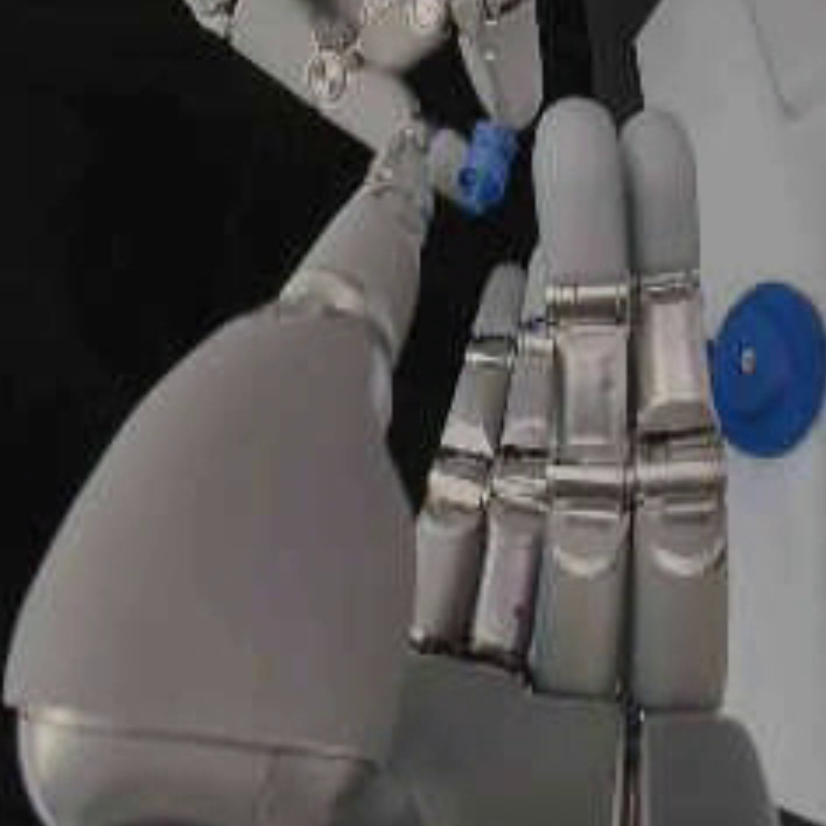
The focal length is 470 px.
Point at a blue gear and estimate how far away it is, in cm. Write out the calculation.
Location: (768, 365)
Opposite edges: (768, 281), (768, 456)
Apparent span = 456 - 281 = 175 px
Actual span: about 6.0 cm
Depth = focal length * actual span / apparent span = 470 * 6.0 / 175 = 16.1 cm
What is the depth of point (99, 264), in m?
0.622
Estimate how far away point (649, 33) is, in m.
0.262
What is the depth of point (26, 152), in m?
0.618
